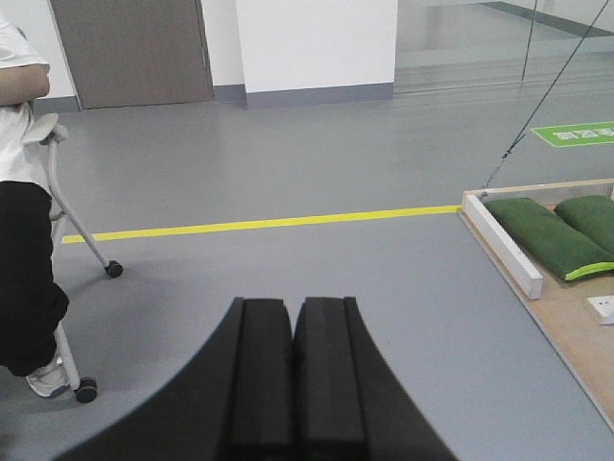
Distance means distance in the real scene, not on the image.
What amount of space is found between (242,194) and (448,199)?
87.9 centimetres

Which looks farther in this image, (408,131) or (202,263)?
(408,131)

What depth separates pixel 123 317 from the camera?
1.46 metres

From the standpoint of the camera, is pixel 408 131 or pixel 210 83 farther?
pixel 210 83

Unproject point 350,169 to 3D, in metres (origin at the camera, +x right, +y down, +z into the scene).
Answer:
(0.264, -0.188, 2.255)

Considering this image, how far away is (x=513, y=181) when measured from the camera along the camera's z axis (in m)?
2.08

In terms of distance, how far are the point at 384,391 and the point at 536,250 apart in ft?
5.28

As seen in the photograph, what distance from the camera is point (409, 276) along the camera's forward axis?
153.7cm

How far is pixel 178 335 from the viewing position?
1.38m

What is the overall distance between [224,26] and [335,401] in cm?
329.8

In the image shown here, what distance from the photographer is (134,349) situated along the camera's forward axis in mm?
1343

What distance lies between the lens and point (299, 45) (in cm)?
295.3

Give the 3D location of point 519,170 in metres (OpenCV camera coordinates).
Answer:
(1.011, -0.173, 2.155)

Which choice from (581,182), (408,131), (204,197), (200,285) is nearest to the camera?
(200,285)

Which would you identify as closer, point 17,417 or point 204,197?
point 17,417

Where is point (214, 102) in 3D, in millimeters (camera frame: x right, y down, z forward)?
(-560, -743, 3317)

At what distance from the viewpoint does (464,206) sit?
1.82 meters

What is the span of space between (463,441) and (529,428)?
150 millimetres

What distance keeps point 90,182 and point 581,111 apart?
2.66 m

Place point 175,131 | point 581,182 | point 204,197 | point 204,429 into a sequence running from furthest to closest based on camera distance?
1. point 175,131
2. point 204,197
3. point 581,182
4. point 204,429

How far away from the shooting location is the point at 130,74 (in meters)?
3.26

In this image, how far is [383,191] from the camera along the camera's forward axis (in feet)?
6.73

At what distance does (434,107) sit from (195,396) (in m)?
3.02
